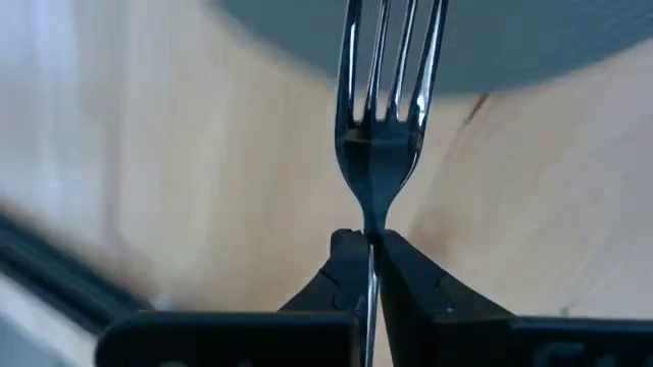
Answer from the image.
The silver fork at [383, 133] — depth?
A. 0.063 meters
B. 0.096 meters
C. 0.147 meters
B
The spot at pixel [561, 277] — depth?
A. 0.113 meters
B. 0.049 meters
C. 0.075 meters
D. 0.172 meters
D
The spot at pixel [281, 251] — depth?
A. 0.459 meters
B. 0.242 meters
B
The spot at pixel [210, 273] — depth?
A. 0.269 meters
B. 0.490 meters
A
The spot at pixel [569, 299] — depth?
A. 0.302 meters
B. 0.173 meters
B
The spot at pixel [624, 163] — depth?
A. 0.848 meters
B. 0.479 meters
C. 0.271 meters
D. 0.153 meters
D
